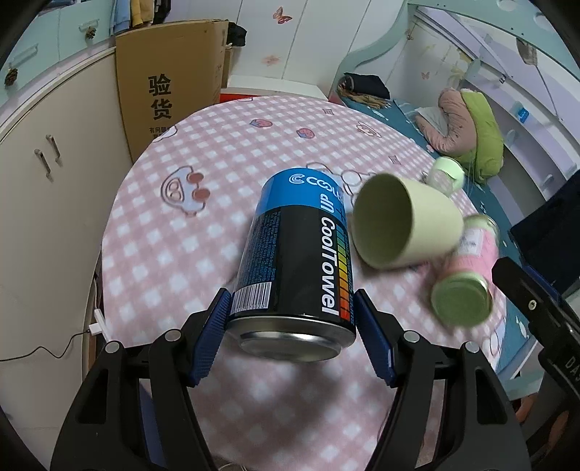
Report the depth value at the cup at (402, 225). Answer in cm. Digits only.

18

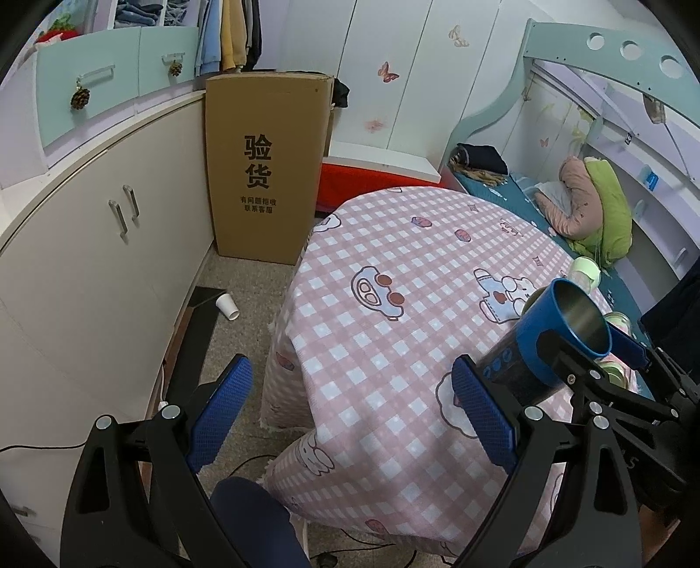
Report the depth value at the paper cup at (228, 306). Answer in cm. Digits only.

100

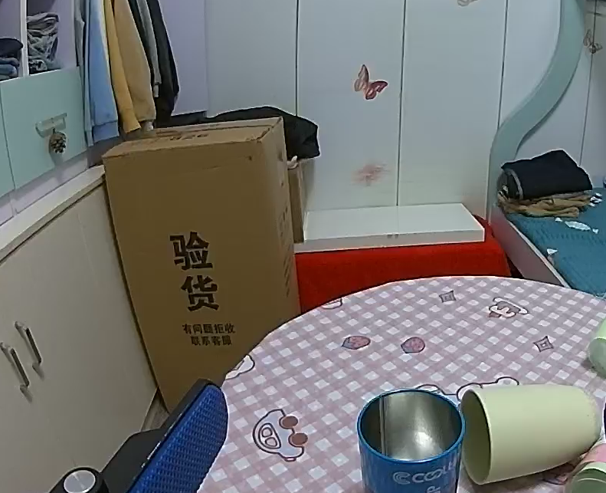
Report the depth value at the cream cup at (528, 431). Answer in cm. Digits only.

30

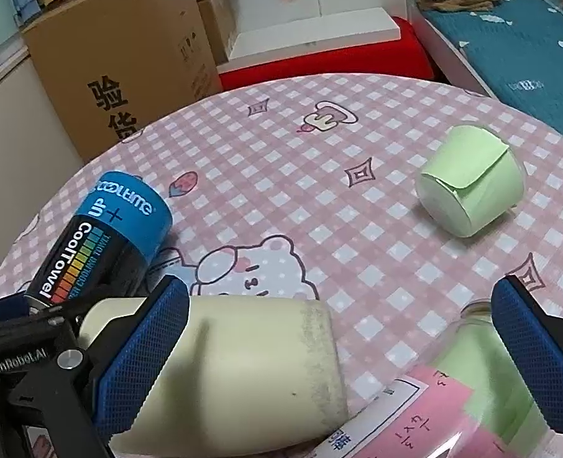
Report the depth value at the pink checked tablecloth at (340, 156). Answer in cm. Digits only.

31

